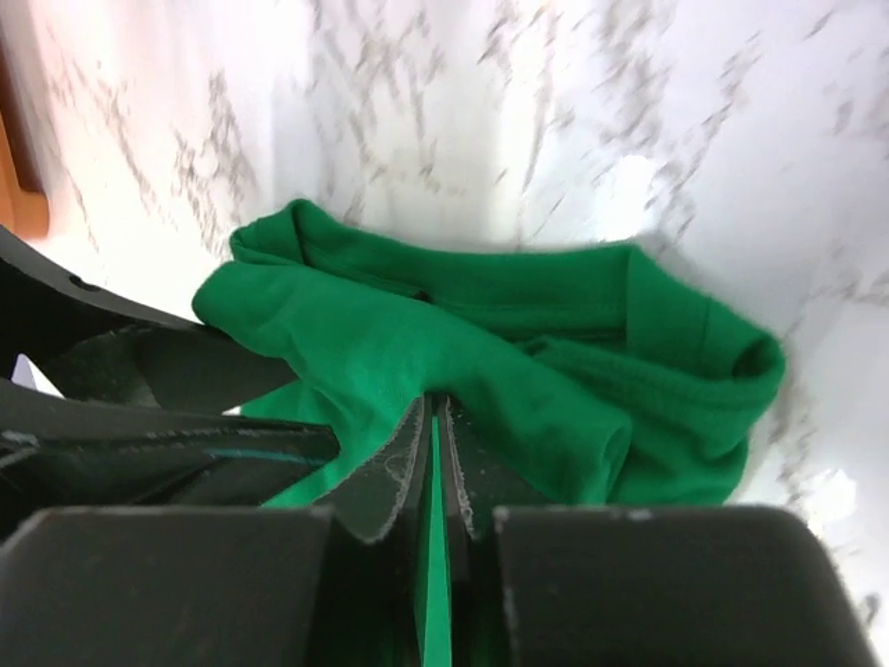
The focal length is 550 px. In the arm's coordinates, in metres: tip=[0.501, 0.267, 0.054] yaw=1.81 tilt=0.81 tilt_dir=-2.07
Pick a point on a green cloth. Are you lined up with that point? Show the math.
Green cloth: pixel (616, 382)
Spot straight below the gripper: (434, 410)
Gap right in the picture ≈ 0.041 m
Gap up in the picture ≈ 0.012 m
Picture right, in the arm's axes = (cos(yaw), sin(yaw)) = (cos(1.81), sin(1.81)) = (-0.237, 0.972)
Picture up, in the arm's axes = (-sin(yaw), cos(yaw)) = (-0.972, -0.237)
Move = gap right × picture right + gap up × picture up = 0.041 × (-0.237, 0.972) + 0.012 × (-0.972, -0.237) = (-0.021, 0.037) m
Goal = tip + move = (0.501, 0.267) + (-0.021, 0.037) = (0.480, 0.304) m
Distance to move = √((-0.021)² + 0.037²) = 0.043 m
Lined up (within 0.02 m)? 0.043 ≥ 0.02, so no
